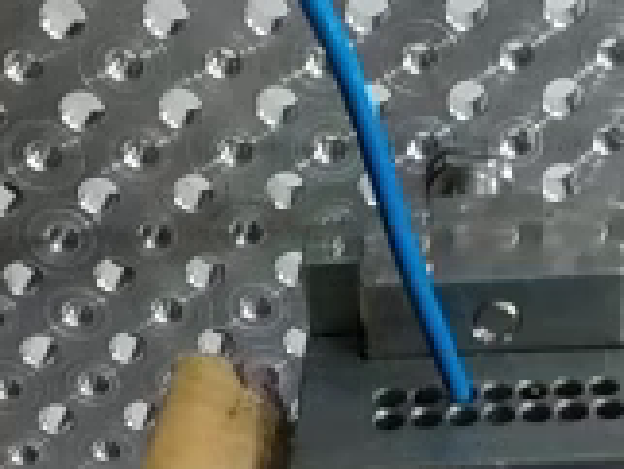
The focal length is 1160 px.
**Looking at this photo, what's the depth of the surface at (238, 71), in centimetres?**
25.3 cm

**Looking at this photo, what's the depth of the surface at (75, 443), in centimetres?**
30.0 cm

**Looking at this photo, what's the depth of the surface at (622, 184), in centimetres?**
25.8 cm

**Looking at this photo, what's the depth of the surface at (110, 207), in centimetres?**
27.0 cm

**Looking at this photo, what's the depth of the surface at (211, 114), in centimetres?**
25.7 cm

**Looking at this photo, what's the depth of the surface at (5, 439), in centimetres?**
30.1 cm

